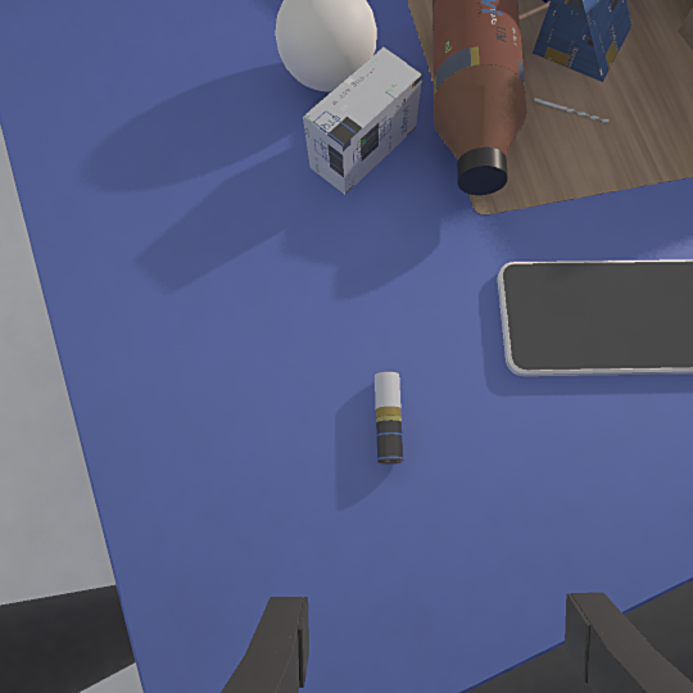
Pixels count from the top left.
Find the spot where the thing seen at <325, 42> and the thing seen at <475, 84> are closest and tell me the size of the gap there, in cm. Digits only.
3.8
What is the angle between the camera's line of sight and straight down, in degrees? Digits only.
19
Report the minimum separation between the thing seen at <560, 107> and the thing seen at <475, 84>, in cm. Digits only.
2.3
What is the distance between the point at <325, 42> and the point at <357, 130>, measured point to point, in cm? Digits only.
6.6
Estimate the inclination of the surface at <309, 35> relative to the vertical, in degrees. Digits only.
41
